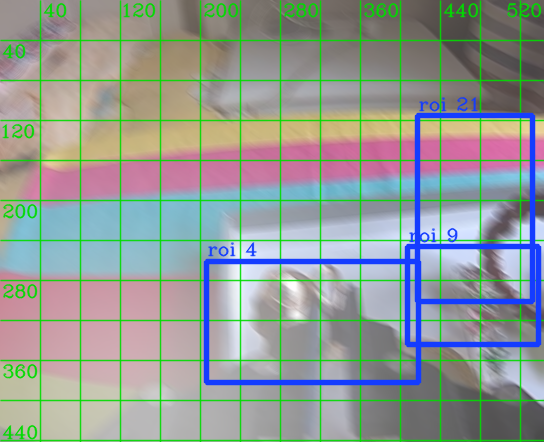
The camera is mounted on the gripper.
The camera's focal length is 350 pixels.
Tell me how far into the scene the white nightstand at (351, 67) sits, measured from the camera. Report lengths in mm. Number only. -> 614
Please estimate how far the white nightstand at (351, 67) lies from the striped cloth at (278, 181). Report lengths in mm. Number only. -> 488
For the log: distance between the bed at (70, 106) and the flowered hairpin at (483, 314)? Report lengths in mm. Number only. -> 692
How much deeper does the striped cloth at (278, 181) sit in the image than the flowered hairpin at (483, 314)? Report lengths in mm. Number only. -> 87
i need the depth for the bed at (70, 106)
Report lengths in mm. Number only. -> 553
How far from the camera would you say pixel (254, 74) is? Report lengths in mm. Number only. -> 624
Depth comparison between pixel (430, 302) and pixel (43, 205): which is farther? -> pixel (43, 205)
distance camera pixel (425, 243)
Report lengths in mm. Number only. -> 187
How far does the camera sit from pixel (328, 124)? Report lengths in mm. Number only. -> 268
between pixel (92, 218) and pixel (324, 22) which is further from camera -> pixel (324, 22)
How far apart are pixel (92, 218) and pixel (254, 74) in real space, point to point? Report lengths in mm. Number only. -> 489
